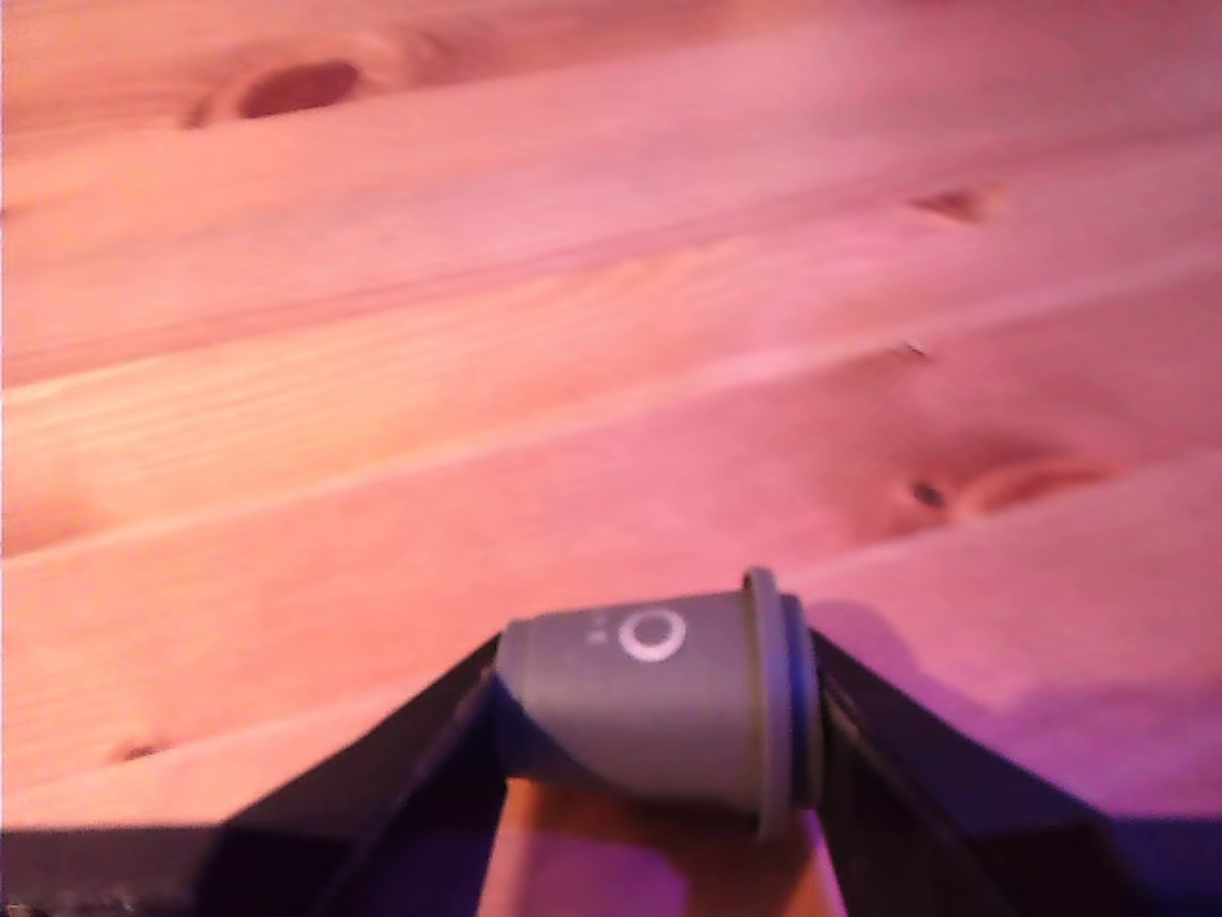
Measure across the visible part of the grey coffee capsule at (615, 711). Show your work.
Physical size ≈ 4.0 cm
Opposite edges: (499, 718), (816, 700)
Size in the image = sqrt((816 - 499)^2 + (718 - 700)^2) = 318 px
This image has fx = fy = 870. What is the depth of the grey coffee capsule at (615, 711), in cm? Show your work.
Depth = focal length * physical size / size in the image = 870 * 4.0 / 318 = 10.9 cm
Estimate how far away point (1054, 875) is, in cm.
6.1
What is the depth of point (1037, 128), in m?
0.250
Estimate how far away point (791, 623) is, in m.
0.111
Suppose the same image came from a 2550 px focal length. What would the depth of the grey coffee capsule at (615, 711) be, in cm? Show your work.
Depth = focal length * physical size / size in the image = 2550 * 4.0 / 318 = 32.1 cm
